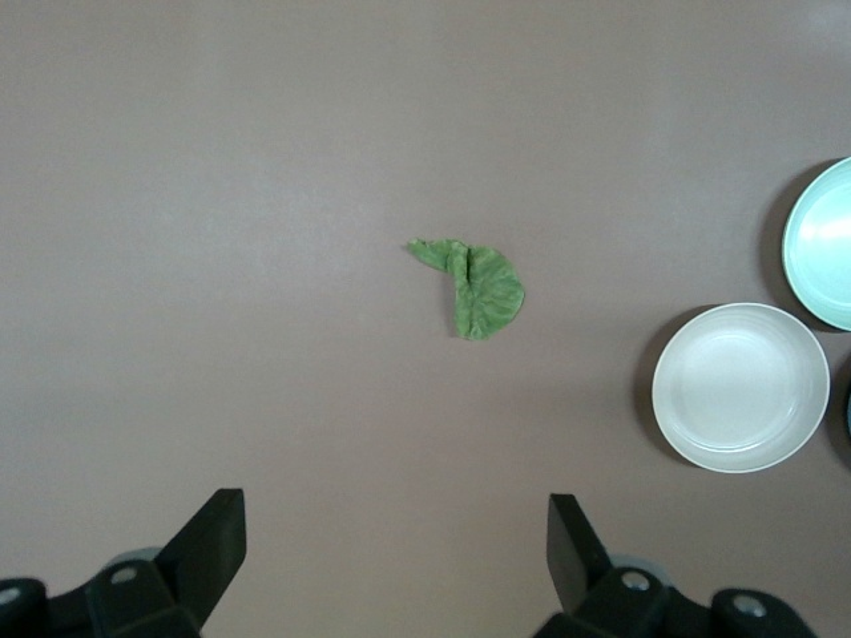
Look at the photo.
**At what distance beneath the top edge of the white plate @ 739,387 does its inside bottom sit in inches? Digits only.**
0.7

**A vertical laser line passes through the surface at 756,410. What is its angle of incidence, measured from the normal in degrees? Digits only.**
2

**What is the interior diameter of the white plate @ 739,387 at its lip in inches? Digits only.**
7.2

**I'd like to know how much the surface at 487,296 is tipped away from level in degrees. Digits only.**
6

